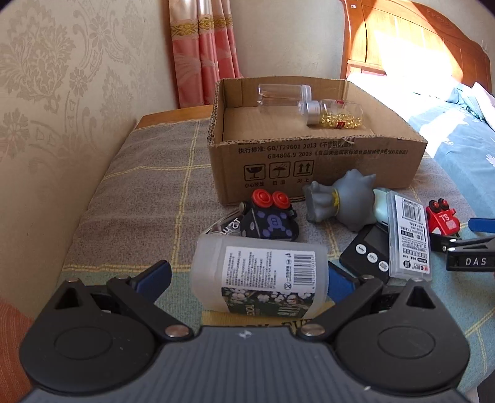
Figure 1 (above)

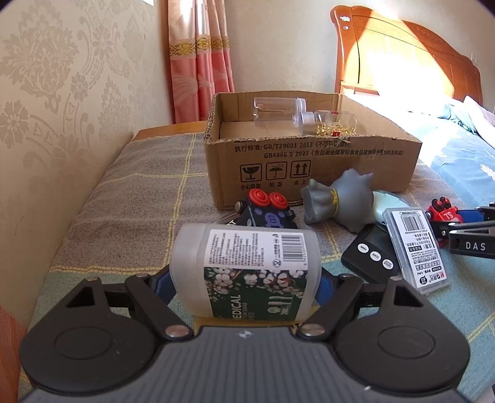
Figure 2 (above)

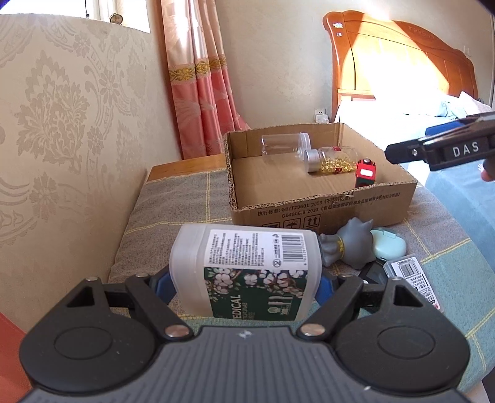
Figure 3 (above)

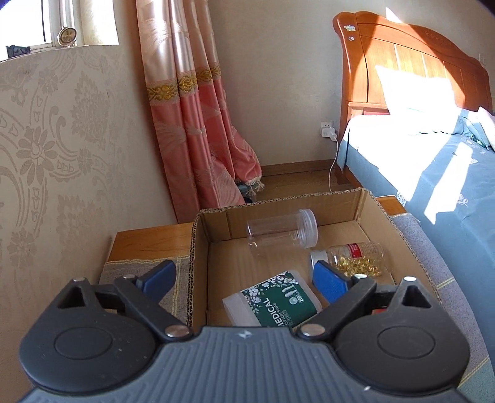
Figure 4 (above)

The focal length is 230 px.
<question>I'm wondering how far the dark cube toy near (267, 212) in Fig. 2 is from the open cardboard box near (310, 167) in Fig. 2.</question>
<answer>0.067 m</answer>
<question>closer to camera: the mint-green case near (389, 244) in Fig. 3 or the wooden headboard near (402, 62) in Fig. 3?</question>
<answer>the mint-green case</answer>
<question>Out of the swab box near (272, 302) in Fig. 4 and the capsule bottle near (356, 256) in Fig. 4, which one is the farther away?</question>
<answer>the capsule bottle</answer>
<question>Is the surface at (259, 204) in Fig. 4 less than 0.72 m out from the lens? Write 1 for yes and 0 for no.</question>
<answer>1</answer>
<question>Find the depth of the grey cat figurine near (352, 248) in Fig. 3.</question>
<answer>0.231 m</answer>
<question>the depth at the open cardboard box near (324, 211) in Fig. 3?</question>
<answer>0.247 m</answer>
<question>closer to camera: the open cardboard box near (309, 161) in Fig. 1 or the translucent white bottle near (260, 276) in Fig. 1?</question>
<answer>the translucent white bottle</answer>
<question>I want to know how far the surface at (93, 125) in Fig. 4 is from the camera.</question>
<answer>0.347 m</answer>
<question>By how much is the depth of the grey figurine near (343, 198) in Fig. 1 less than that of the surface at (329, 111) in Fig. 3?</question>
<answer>1.250 m</answer>
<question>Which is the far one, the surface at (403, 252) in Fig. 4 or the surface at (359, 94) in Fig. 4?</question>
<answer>the surface at (359, 94) in Fig. 4</answer>
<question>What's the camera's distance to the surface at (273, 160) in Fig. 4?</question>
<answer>1.418 m</answer>
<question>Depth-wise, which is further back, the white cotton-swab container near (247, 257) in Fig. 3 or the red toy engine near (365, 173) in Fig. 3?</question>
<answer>the red toy engine</answer>
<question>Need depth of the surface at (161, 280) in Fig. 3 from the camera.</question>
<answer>0.111 m</answer>
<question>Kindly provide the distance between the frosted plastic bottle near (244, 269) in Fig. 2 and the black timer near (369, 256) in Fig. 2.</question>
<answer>0.131 m</answer>
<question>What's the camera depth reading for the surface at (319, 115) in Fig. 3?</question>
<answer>1.444 m</answer>
